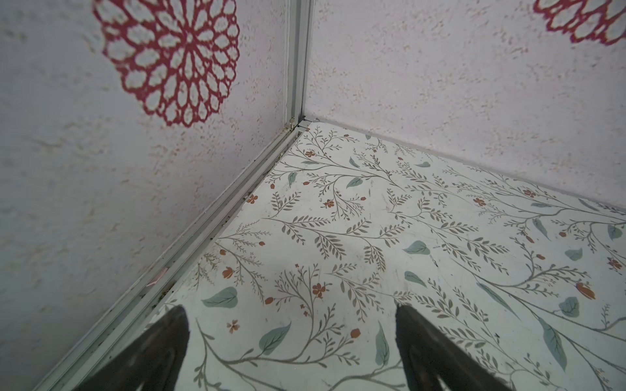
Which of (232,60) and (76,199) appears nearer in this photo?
(76,199)

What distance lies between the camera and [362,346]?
0.641 ft

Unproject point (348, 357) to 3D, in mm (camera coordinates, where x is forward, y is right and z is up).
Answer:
(190, 46, -133)

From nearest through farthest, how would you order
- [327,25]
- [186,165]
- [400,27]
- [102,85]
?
1. [102,85]
2. [186,165]
3. [400,27]
4. [327,25]

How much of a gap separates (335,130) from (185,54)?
280 millimetres

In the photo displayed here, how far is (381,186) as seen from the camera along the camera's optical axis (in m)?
0.334

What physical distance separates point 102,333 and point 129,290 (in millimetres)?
43

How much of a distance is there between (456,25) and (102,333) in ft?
1.900

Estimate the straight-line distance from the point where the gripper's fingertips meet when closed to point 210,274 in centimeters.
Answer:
16.8

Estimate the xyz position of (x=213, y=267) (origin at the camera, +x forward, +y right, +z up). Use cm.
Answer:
(23.8, -8.8, -7.5)

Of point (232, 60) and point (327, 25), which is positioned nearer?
point (232, 60)

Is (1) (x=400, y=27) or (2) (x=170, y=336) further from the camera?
(1) (x=400, y=27)

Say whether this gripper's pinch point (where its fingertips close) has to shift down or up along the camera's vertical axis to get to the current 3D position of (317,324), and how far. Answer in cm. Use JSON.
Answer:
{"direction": "down", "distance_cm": 6.4}

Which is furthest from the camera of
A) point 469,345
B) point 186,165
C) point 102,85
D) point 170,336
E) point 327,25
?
point 327,25

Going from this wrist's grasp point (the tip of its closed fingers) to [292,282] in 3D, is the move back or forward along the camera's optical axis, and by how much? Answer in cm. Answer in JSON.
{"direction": "forward", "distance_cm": 13.7}

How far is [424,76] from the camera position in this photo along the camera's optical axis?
372 mm

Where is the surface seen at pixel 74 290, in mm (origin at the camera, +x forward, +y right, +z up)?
(209, -210, -87)

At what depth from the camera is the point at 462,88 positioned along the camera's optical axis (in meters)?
0.359

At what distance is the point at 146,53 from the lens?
0.199 m

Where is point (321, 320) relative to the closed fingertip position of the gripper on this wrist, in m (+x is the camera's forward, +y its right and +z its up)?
(0.114, 0.026, -0.062)

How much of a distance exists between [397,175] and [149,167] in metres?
0.341

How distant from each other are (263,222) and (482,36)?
397mm

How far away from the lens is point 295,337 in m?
0.198

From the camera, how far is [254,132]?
40.7 cm

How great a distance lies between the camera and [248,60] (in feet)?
1.079

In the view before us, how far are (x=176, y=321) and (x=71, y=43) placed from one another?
19.5 centimetres

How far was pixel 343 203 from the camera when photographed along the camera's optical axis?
307mm
